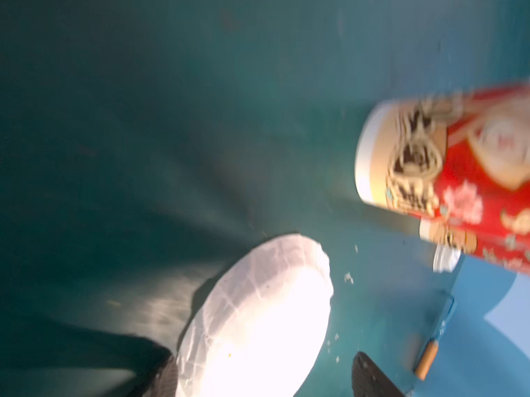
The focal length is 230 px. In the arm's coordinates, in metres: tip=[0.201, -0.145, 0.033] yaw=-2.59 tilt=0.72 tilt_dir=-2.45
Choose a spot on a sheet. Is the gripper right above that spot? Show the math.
Sheet: at (255, 324)
Where the gripper would land: (240, 331)
Error right in the image ≈ 0.009 m
Error up in the image ≈ -0.001 m
Image right, in the arm's axes = (cos(yaw), sin(yaw)) = (cos(-2.59), sin(-2.59)) = (-0.852, -0.524)
Image up, in the arm's axes = (-sin(yaw), cos(yaw)) = (0.524, -0.852)
Move = error right * image right + error up * image up = 0.009 * (-0.852, -0.524) + (-0.001) * (0.524, -0.852) = (-0.008, -0.004) m
Goal = tip + move = (0.201, -0.145) + (-0.008, -0.004) = (0.193, -0.149) m
Distance to move = sqrt((-0.008)^2 + (-0.004)^2) = 0.009 m
Lined up (within 0.02 m)? 0.009 < 0.02, so yes
